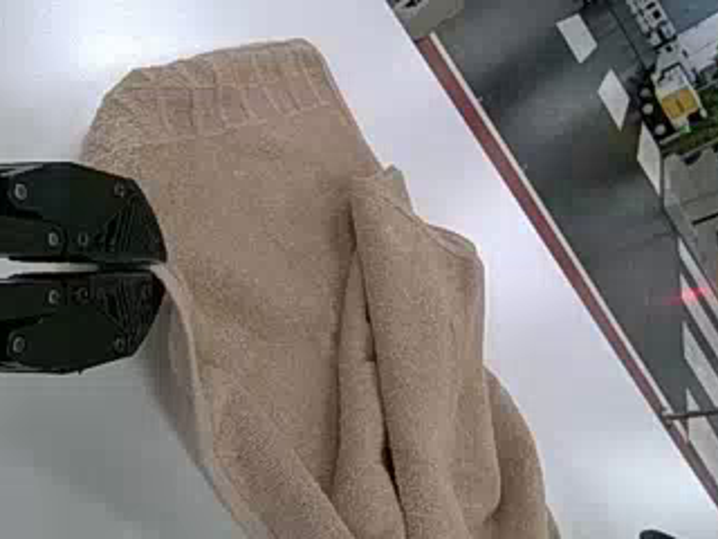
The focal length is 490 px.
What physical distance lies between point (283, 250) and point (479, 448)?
0.613ft

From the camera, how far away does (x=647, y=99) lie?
302.40 inches

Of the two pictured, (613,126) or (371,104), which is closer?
(371,104)

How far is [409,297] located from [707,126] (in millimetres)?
8786

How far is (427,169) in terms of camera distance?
0.508 metres

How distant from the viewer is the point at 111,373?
22.3 cm

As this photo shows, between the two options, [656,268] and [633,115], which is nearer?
[656,268]

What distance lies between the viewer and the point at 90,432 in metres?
0.208

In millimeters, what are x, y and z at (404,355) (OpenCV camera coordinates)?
(29, 55, 313)

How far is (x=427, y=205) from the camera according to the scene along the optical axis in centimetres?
48.1

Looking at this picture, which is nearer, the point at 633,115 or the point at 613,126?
the point at 613,126

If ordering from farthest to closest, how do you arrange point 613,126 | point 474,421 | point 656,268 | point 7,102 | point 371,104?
point 613,126
point 656,268
point 371,104
point 474,421
point 7,102

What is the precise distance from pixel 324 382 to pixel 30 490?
0.164 metres

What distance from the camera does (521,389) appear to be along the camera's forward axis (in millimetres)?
476

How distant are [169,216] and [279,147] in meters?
0.115

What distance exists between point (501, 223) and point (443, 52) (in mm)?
2686

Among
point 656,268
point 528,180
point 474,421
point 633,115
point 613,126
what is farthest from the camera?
point 633,115

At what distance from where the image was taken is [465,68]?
10.391ft

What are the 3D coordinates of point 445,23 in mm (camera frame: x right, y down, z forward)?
(566, -1626, 3227)

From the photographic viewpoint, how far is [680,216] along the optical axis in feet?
19.845

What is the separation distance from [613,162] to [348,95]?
525.9 centimetres

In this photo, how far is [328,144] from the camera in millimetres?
400

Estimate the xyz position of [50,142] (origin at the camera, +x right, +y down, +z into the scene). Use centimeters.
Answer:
(-16.1, -6.6, 24.2)
